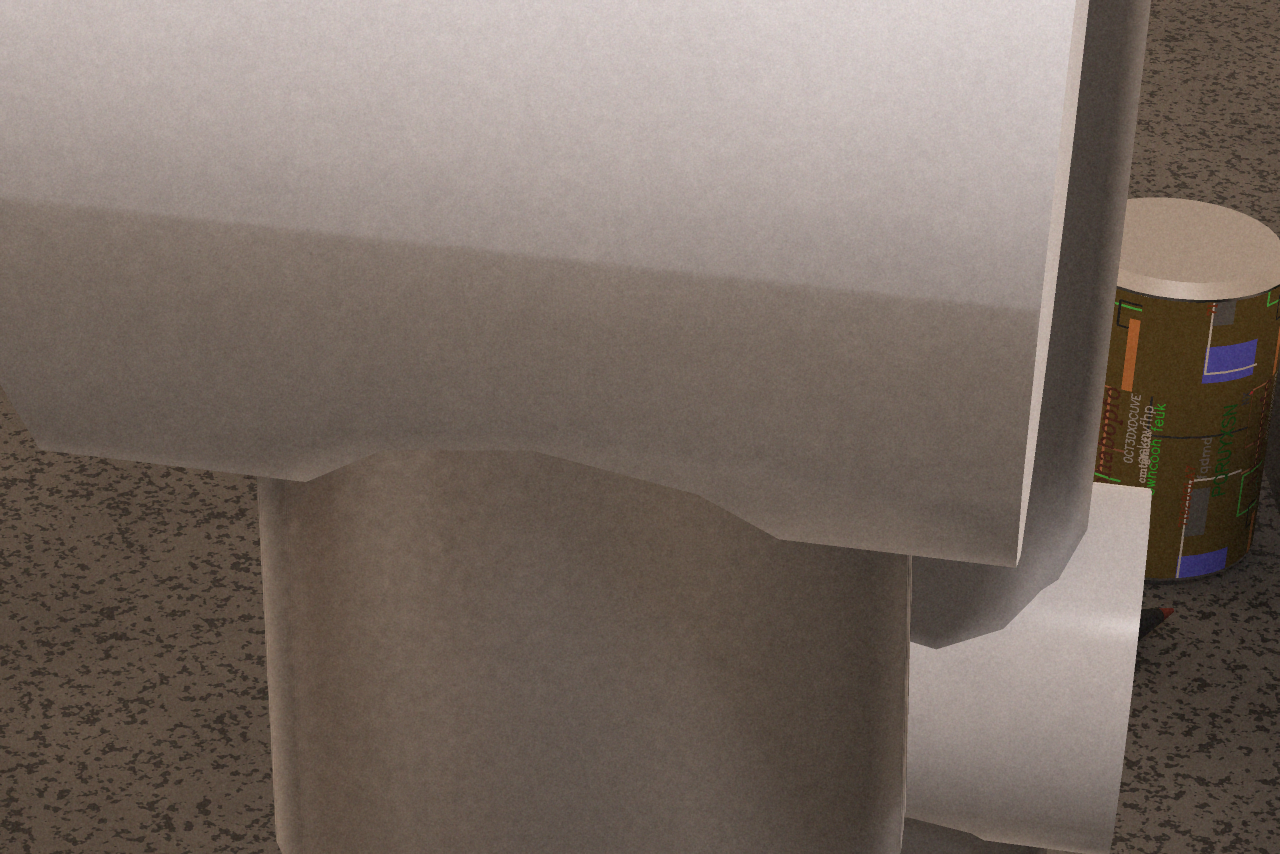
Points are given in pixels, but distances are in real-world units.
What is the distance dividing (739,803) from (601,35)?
6.8cm

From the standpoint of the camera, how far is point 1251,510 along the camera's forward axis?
41.37 inches

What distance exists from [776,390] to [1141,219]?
823 mm

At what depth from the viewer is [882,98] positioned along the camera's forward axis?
8.73 inches

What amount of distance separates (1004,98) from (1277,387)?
907 mm

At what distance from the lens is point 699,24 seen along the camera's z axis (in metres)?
0.223

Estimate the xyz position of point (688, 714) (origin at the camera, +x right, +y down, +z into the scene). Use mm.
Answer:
(4, 23, 253)

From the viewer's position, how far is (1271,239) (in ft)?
3.375

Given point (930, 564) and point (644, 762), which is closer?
point (644, 762)

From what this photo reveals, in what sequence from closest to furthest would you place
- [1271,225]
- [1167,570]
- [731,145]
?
1. [731,145]
2. [1167,570]
3. [1271,225]

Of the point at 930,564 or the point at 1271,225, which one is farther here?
the point at 1271,225

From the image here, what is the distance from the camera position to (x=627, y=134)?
225 mm

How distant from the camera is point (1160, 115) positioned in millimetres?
1412

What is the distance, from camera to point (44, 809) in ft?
2.994

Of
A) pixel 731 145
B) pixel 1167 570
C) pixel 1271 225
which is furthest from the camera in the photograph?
pixel 1271 225

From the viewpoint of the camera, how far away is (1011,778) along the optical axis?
0.604m

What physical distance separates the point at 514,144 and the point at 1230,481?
0.832m

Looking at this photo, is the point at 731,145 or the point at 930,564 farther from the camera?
the point at 930,564

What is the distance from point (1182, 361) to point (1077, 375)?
0.443 m

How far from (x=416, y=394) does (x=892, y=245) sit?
39 mm

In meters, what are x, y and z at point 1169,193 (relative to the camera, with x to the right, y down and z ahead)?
(0.222, -0.098, 1.336)

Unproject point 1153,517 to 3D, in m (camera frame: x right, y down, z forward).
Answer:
(0.166, 0.029, 1.032)

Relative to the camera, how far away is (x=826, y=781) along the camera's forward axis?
26.2cm
